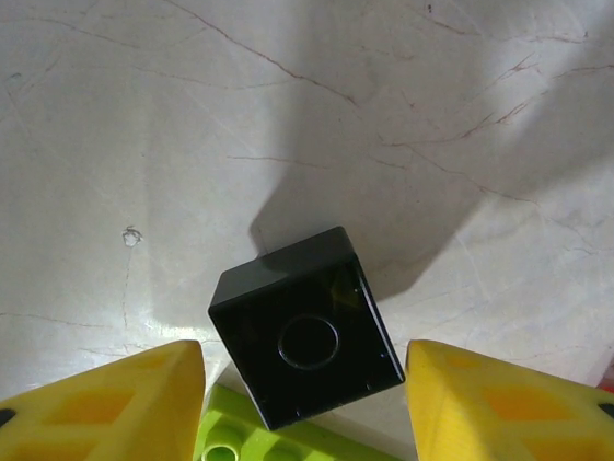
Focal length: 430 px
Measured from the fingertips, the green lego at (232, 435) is 1.3 in away.
